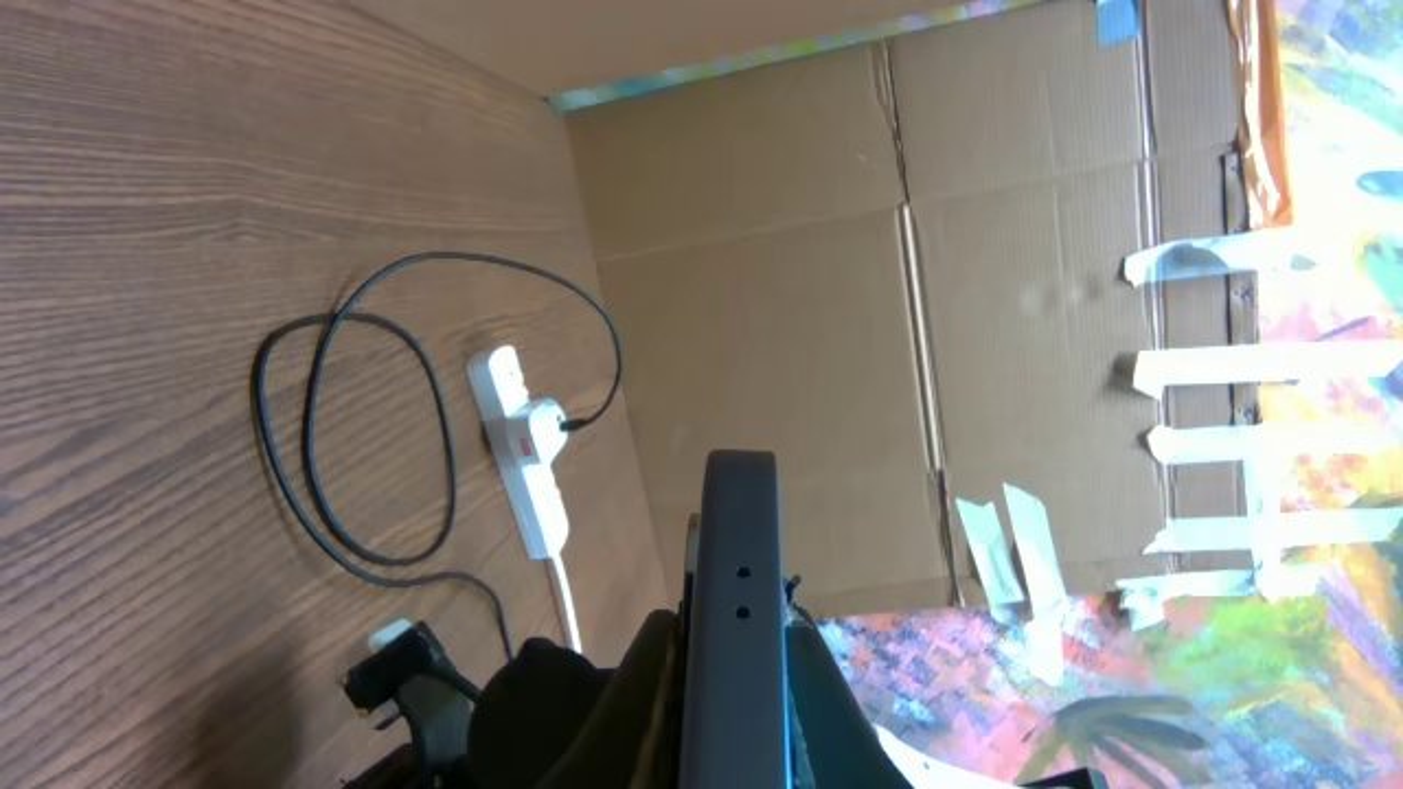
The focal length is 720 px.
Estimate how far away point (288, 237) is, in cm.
43.5
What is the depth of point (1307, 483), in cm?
95.6
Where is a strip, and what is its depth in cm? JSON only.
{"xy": [540, 507], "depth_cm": 67.0}
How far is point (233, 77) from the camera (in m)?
0.411
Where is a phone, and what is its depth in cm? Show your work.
Pixel: (737, 546)
Edges: (687, 619), (790, 619)
Span in the image = 790 − 687 = 103 px
Actual span ≈ 1.2 cm
Depth = focal length × actual span ÷ span in the image = 720 × 1.2 ÷ 103 = 8.4 cm
